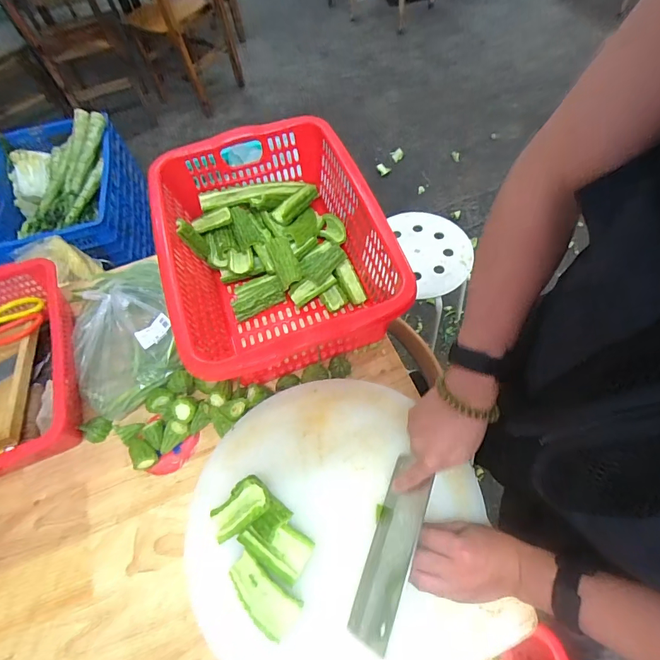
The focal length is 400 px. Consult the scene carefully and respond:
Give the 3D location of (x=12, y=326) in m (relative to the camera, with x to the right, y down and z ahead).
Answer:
(-0.501, -0.005, 0.657)

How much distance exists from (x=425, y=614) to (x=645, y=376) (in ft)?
1.228

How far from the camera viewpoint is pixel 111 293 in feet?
2.213

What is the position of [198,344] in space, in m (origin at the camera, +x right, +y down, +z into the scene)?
(-0.177, 0.019, 0.550)

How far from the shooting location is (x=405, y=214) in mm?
1263

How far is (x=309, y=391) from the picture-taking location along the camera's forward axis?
1.934ft

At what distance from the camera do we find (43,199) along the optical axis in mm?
1493

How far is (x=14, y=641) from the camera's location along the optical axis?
50.3 cm

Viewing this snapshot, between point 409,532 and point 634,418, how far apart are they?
0.915 ft

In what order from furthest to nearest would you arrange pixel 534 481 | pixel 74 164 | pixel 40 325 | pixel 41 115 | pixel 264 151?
pixel 41 115
pixel 74 164
pixel 264 151
pixel 40 325
pixel 534 481

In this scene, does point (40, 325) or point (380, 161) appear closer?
point (40, 325)

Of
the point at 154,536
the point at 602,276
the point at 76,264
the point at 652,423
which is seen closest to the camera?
the point at 652,423

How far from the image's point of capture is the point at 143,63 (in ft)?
7.276

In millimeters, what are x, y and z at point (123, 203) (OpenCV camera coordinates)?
(-799, -492, 1603)

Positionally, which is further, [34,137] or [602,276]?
[34,137]

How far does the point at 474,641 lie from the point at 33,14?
3009mm

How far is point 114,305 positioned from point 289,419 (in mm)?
350

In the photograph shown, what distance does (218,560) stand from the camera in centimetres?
48.7

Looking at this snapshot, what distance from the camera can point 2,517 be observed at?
1.880 feet

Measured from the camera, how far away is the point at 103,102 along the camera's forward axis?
2.336 metres

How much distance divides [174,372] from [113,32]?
2.139 metres

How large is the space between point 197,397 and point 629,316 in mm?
563

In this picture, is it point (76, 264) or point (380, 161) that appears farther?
point (380, 161)
